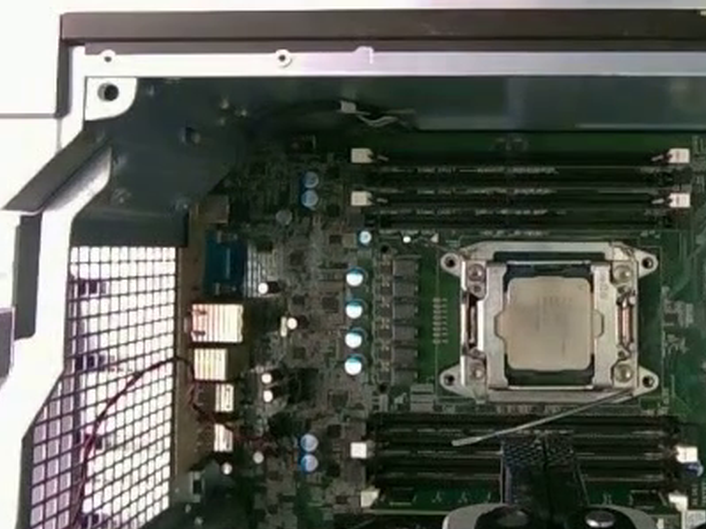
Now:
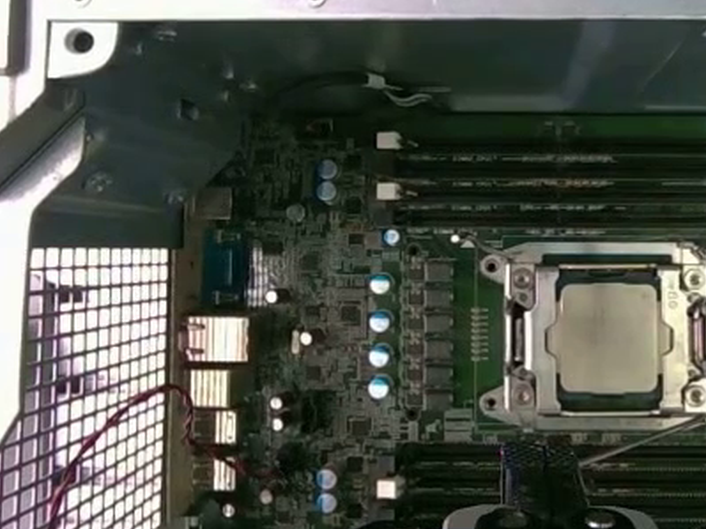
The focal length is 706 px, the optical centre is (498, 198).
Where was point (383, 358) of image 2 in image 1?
[357, 340]
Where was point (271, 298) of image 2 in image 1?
[263, 289]
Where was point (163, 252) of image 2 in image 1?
[172, 250]
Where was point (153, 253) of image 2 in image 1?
[163, 251]
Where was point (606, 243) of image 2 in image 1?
[548, 242]
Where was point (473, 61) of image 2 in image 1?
[421, 94]
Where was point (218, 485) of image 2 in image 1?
[218, 446]
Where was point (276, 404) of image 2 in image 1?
[267, 379]
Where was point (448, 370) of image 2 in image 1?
[413, 351]
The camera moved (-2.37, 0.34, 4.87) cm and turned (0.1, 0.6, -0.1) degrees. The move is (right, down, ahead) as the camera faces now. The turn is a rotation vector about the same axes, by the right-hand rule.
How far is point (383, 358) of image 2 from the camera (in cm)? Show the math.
Match in image 1: (357, 340)
Lens distortion: small
Without the rotation = (357, 340) rotated by (-0.1, -0.6, 0.1) degrees = (349, 341)
Shift in x = 349 - 383 = -34 px
Pixels from centre = 349 - 498 = -149 px
Depth = (focal length · move right - pixels from centre · move ahead) / shift = (706 · (-2.37) - (-149) · 4.87) / (-34) = (-1673.22 - (-725.63)) / (-34) = -947.59 / (-34) = 27.9 cm
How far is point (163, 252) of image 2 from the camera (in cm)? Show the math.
Match in image 1: (172, 250)
Lens distortion: small
Without the rotation = (172, 250) rotated by (-0.1, -0.6, 0.1) degrees = (163, 251)
Shift in y = 251 - 252 = -1 px, too small to triangulate
Estimated depth ≈ 25.1 cm
